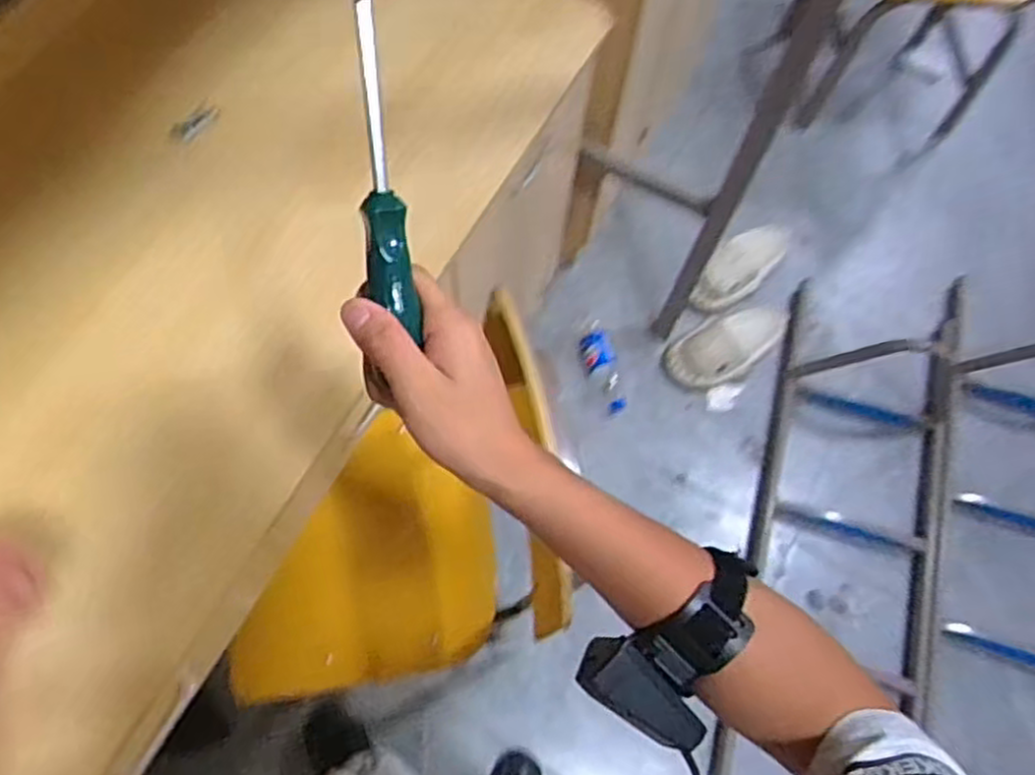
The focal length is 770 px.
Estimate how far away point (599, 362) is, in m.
1.543
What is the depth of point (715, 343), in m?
1.550
